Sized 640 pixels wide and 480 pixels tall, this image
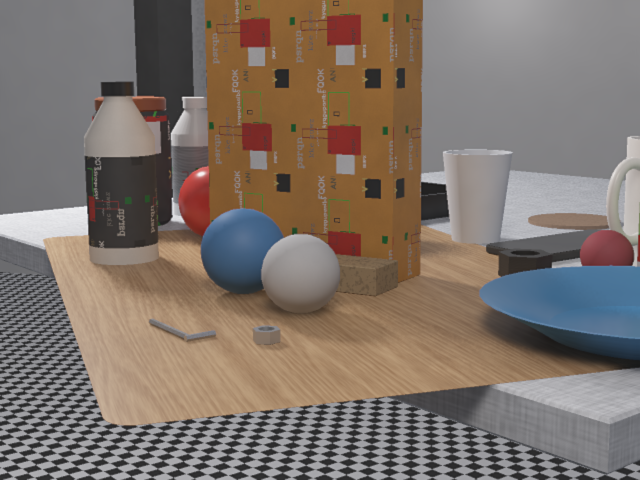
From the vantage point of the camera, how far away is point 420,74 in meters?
0.823

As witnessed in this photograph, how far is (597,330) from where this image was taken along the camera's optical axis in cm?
65.4

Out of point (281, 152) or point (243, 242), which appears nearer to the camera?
point (243, 242)

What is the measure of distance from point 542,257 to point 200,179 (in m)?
0.367

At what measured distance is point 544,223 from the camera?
110.9 centimetres

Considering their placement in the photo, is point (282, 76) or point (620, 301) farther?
point (282, 76)

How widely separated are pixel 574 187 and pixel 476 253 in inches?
22.78

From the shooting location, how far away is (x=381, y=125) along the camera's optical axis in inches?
31.37

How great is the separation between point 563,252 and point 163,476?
135.9cm

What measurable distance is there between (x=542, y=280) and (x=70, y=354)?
242.0cm

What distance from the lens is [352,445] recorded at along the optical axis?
87.66 inches

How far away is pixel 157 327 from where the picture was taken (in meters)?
0.684

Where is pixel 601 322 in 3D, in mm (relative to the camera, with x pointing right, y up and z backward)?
(189, -55, -674)

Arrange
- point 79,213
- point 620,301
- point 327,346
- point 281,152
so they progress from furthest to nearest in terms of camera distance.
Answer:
point 79,213 → point 281,152 → point 620,301 → point 327,346

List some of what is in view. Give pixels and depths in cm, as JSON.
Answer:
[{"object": "ball", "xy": [238, 249], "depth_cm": 75.2}, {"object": "coaster", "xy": [570, 221], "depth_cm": 112.2}]

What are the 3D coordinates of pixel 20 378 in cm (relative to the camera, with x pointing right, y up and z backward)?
(-81.6, -37.7, -273.3)

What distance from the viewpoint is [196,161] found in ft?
3.930

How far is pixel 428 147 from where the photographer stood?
3.513m
